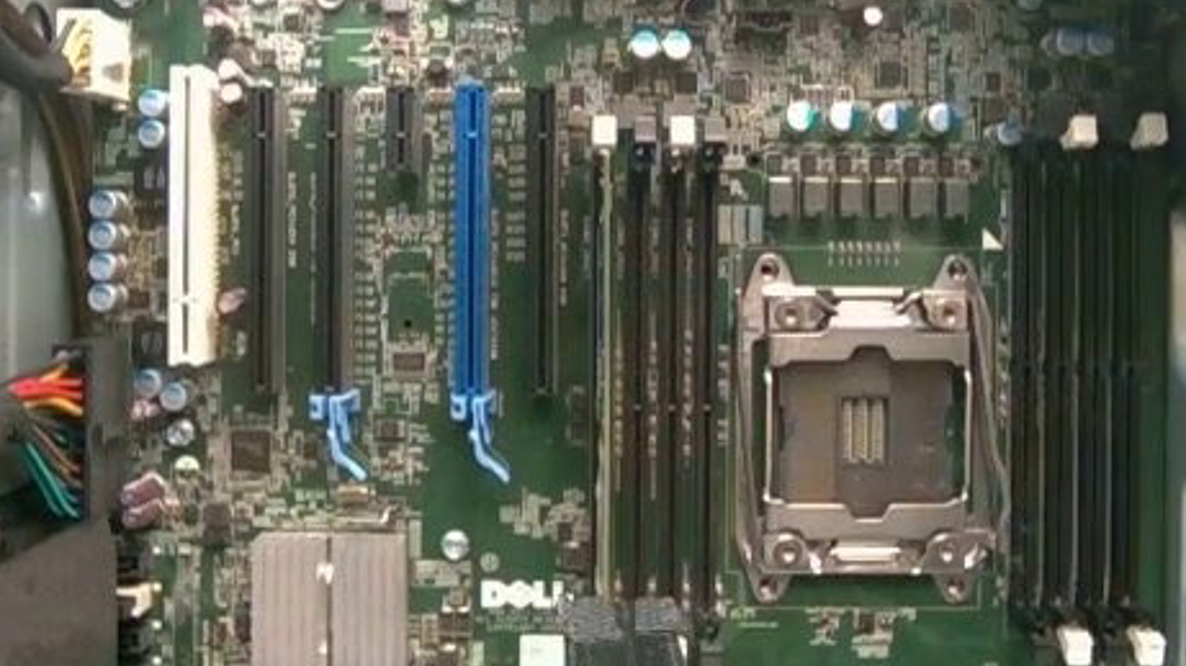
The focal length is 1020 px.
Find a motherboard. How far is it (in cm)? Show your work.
Position in the image: (549, 284)
Opposite edges: (135, 362), (1161, 362)
Size in pixels = 1161 − 135 = 1026 px
True size ≈ 31.1 cm
Distance = focal length × true size ÷ size in pixels = 1020 × 31.1 ÷ 1026 = 30.9 cm
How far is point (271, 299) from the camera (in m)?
0.299
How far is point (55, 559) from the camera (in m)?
0.254
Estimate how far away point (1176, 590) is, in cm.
29.8
